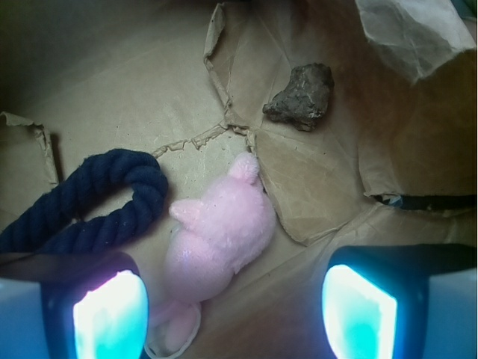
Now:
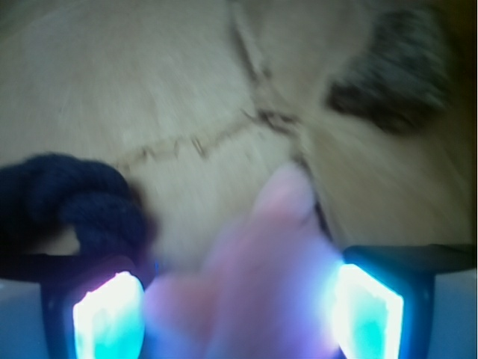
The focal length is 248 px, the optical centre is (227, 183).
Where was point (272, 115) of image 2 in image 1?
[235, 126]
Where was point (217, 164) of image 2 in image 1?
[206, 154]
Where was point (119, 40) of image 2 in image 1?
[149, 87]
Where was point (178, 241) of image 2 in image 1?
[186, 195]
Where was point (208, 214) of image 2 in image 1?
[202, 180]
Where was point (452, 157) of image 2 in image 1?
[342, 144]
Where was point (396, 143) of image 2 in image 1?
[306, 138]
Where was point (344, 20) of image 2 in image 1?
[275, 70]
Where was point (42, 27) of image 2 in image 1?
[101, 78]
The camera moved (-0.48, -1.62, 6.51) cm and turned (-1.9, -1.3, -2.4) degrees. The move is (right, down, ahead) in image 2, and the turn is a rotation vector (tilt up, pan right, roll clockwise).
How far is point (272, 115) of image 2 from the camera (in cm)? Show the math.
Match in image 1: (235, 126)
Lens distortion: small
Without the rotation = (235, 126) rotated by (1.9, 1.3, 2.4) degrees = (243, 118)
Shift in x = 243 − 272 = -29 px
Pixels from centre = 243 − 227 = 16 px
Depth = (focal length × move right − pixels from centre × move ahead) / shift = (248 × (-0.48) − 16 × 6.51) / (-29) = (-119.04 − 104.16) / (-29) = -223.2 / (-29) = 7.7 cm
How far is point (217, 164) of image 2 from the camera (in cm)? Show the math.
Match in image 1: (206, 154)
Lens distortion: small
Without the rotation = (206, 154) rotated by (1.9, 1.3, 2.4) degrees = (213, 145)
Shift in y = 145 − 164 = -19 px
Pixels from centre = 145 − 183 = -38 px
Depth = (focal length × move down − pixels from centre × move ahead) / shift = (248 × (-1.62) − (-38) × 6.51) / (-19) = (-401.76 − (-247.38)) / (-19) = -154.38 / (-19) = 8.1 cm
